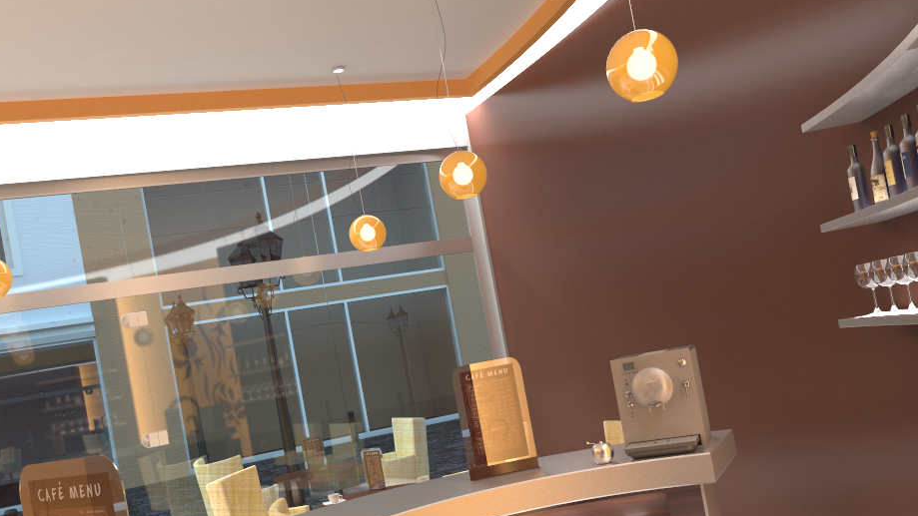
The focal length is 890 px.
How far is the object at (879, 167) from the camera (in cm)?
351.9
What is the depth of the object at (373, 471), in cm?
617.1
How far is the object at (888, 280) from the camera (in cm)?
361.2
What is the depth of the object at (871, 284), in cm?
377.0
